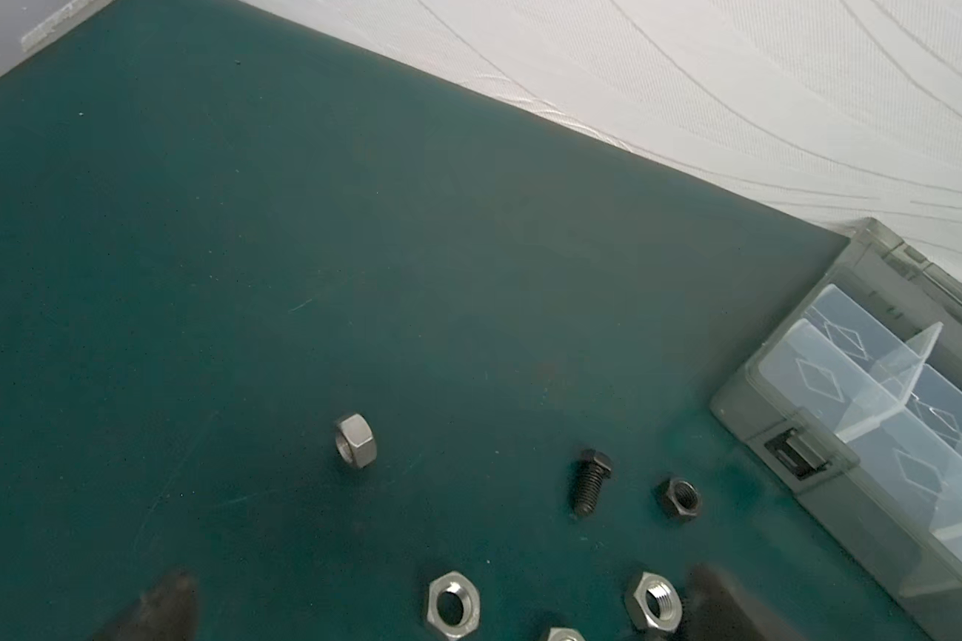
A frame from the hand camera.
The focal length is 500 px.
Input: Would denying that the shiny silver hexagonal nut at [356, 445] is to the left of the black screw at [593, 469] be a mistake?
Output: yes
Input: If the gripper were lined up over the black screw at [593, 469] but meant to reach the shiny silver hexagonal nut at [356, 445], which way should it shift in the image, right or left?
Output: left
